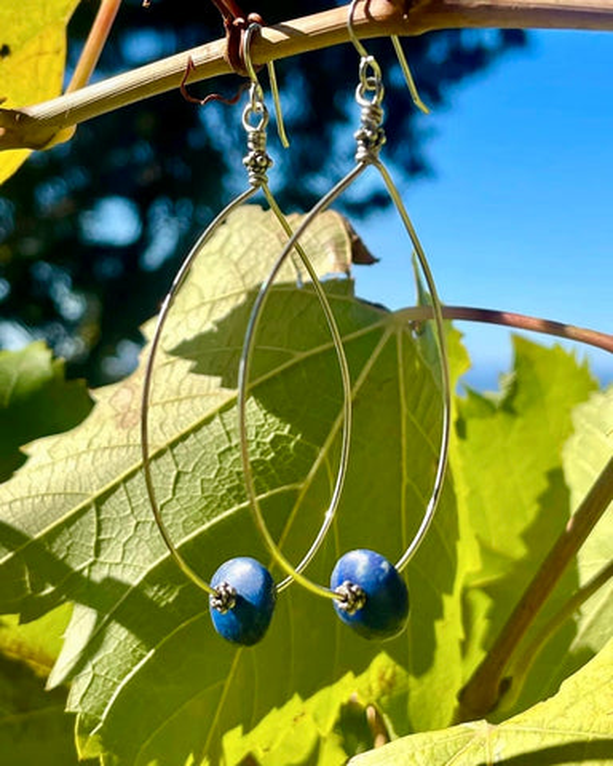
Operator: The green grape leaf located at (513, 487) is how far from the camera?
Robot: Somewhere near 8.7 in.
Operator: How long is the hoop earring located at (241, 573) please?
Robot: Probably 2.9 in.
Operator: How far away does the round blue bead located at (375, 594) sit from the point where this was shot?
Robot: About 6.9 in.
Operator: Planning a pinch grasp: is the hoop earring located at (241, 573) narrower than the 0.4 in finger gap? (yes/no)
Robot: no
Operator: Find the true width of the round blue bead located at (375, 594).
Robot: About 0.3 in.
